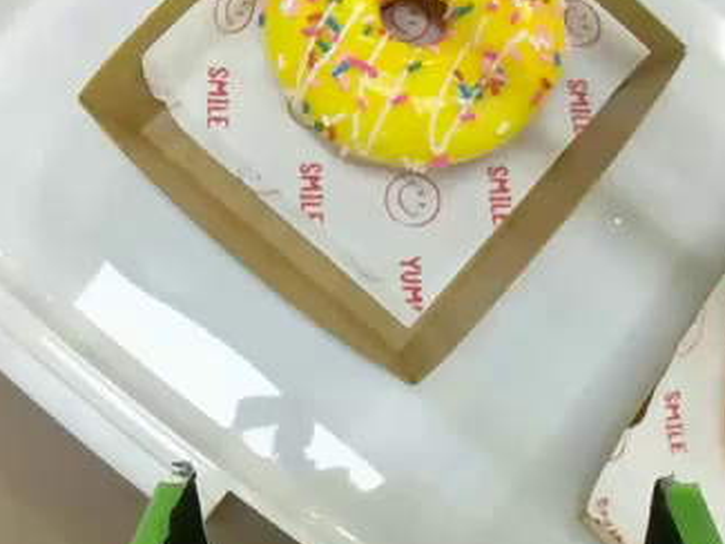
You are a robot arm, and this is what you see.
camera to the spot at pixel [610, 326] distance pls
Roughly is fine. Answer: I'd estimate 0.25 m.
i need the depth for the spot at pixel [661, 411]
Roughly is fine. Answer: Around 0.25 m.
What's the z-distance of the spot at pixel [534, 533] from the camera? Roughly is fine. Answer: Looks like 0.24 m.
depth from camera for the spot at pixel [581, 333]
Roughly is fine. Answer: The spot at pixel [581, 333] sits about 0.25 m away.
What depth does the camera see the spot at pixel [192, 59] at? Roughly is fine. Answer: I'd estimate 0.24 m.
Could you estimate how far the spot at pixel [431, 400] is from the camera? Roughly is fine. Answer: Close to 0.25 m.
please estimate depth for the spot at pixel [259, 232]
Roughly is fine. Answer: 0.25 m, roughly.
